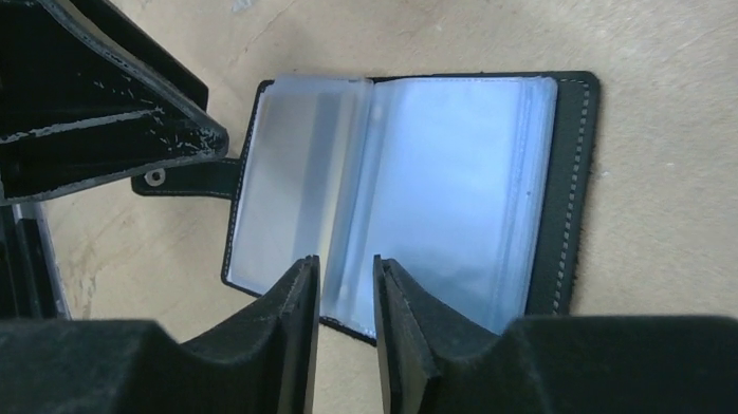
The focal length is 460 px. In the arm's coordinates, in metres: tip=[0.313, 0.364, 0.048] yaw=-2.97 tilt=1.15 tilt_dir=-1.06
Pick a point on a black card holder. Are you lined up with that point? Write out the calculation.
Black card holder: at (211, 179)
Spot straight below the gripper: (400, 282)
Offset right in the image ≈ -0.105 m
Offset up in the image ≈ 0.056 m
Image right, in the arm's axes = (cos(yaw), sin(yaw)) = (cos(-2.97), sin(-2.97)) = (-0.985, -0.171)
Image up, in the arm's axes = (-sin(yaw), cos(yaw)) = (0.171, -0.985)
Move = offset right × image right + offset up × image up = -0.105 × (-0.985, -0.171) + 0.056 × (0.171, -0.985) = (0.113, -0.037) m
New position = tip + move = (0.313, 0.364) + (0.113, -0.037) = (0.426, 0.327) m
Distance to move = √(0.113² + (-0.037)²) = 0.119 m
Lined up (within 0.02 m)? 0.119 ≥ 0.02, so no
